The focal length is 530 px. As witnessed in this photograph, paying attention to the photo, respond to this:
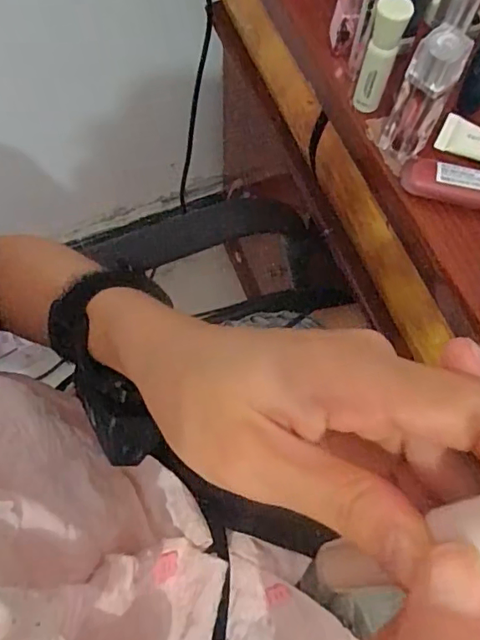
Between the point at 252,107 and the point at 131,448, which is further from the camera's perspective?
the point at 252,107

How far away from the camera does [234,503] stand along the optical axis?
1.249 ft

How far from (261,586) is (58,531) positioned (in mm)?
187

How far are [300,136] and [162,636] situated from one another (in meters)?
0.39

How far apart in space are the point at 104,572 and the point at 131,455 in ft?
0.19

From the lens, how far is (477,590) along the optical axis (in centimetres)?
11.0

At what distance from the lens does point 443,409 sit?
12.9 cm

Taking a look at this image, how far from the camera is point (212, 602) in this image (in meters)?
0.32

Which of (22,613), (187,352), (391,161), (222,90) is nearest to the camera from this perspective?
(187,352)

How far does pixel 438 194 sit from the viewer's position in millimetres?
304

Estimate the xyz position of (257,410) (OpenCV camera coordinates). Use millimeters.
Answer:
(5, 25, 152)

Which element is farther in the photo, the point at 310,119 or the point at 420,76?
the point at 310,119

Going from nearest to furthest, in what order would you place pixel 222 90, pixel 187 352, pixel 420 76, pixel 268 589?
pixel 187 352
pixel 420 76
pixel 268 589
pixel 222 90

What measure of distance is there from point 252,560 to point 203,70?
1.811ft

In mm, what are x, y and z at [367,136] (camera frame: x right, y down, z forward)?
(81, -116, 328)

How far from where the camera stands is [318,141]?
43.5 cm

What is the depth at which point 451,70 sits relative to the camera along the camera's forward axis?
261mm

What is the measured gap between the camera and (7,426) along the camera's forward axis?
0.865 feet

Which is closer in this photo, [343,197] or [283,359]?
[283,359]

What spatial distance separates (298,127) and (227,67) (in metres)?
0.23

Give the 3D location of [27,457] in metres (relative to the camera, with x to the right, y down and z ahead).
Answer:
(-0.103, 0.066, 0.265)

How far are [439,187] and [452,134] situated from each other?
4.6 cm

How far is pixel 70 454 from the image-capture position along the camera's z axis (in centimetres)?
29.2
